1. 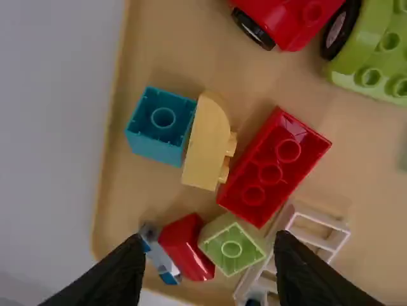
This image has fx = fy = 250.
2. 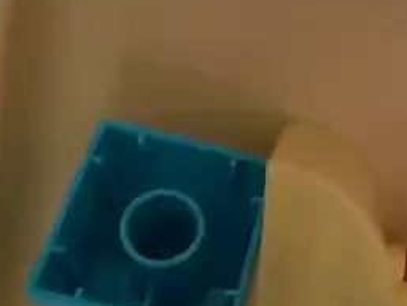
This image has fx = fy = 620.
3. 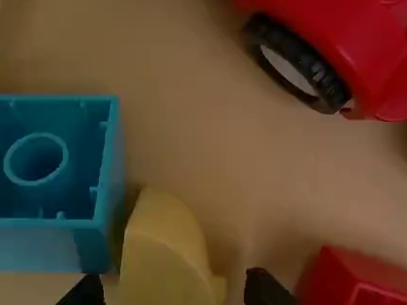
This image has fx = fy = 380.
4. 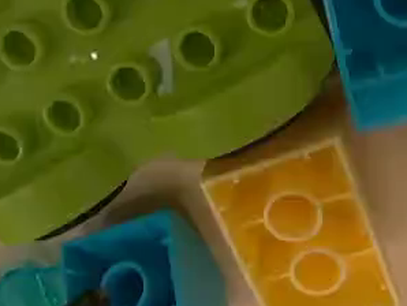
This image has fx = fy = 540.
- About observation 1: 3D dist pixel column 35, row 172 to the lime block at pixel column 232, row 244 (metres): 0.16
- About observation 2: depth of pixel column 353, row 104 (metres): 0.11
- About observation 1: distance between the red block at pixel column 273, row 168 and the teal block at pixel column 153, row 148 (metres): 0.07
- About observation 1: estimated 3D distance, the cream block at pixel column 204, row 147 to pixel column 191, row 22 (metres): 0.07
